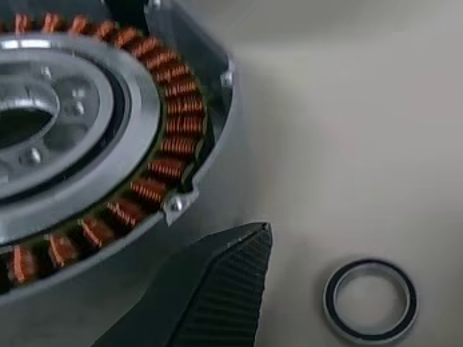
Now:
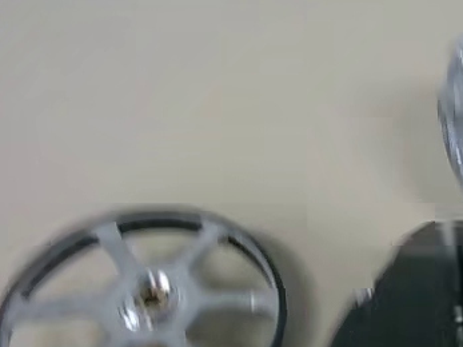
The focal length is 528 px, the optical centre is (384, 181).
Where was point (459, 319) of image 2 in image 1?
on the gripper
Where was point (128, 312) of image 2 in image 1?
out of view
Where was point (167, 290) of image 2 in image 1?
out of view
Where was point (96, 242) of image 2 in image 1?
out of view
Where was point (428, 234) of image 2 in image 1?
on the gripper
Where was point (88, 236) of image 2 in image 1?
out of view
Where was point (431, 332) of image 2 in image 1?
on the gripper
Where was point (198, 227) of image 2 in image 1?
out of view
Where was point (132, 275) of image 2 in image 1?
out of view
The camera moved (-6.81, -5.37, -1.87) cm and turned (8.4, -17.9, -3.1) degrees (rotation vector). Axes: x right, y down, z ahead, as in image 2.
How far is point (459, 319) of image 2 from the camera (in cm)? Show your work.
Same point in image 1: it moves with the camera, so can't triangulate
Estimated depth ≈ 6.6 cm
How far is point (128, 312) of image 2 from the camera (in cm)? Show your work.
Same point in image 1: out of view, so can't triangulate
Estimated depth ≈ 15.3 cm
